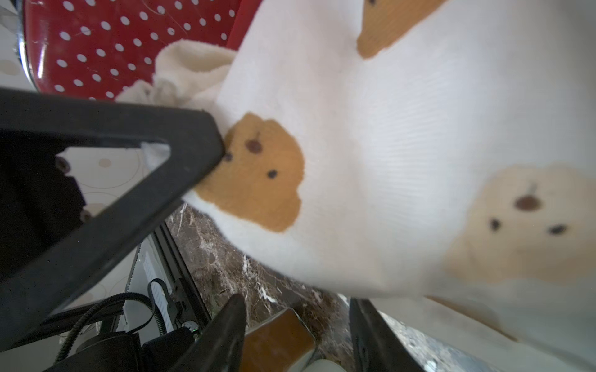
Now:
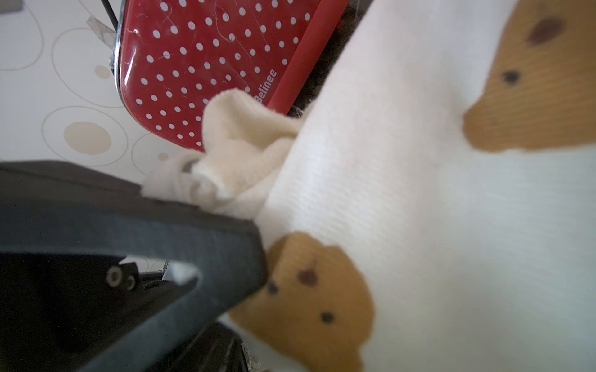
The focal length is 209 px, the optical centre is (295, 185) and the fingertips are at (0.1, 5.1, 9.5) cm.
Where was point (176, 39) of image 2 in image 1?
[94, 12]
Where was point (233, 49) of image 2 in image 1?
[165, 24]
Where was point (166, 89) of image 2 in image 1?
[92, 72]
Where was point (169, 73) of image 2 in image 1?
[93, 52]
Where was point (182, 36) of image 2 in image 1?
[102, 8]
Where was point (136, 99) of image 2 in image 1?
[55, 85]
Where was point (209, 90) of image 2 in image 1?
[144, 69]
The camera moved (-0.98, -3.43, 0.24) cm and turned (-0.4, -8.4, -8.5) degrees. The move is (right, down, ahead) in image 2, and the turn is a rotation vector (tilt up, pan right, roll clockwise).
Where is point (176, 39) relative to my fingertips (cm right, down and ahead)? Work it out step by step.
In image 1: (94, 12)
Lens distortion: small
With the camera's turn undone = (94, 12) rotated by (0.4, 8.4, 8.5) degrees = (169, 5)
Shift in y = 5 - 39 = -34 px
Pixels from centre = 5 - 185 = -180 px
Depth = (focal length * move down - pixels from centre * move ahead) / shift = (209 * (-3.43) - (-180) * 0.24) / (-34) = (-716.87 - (-43.2)) / (-34) = -673.67 / (-34) = 19.8 cm
Right of the camera: about -11.4 cm
Down from the camera: about -12.9 cm
Offset = (right, down, depth) - fingertips = (-11.4, -12.9, 19.8) - (0.1, 5.1, 9.5) = (-11.5, -18.0, 10.3) cm
Would closing now pinch that exact spot? no
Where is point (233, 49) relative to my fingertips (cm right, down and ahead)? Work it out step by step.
In image 1: (165, 24)
Lens distortion: small
With the camera's turn undone = (165, 24) rotated by (0.4, 8.4, 8.5) degrees = (226, 18)
Shift in y = 18 - 49 = -31 px
Pixels from centre = 18 - 185 = -167 px
Depth = (focal length * move down - pixels from centre * move ahead) / shift = (209 * (-3.43) - (-167) * 0.24) / (-31) = (-716.87 - (-40.08)) / (-31) = -676.79 / (-31) = 21.8 cm
Right of the camera: about -6.6 cm
Down from the camera: about -13.2 cm
Offset = (right, down, depth) - fingertips = (-6.6, -13.2, 21.8) - (0.1, 5.1, 9.5) = (-6.7, -18.3, 12.3) cm
Would closing now pinch that exact spot? no
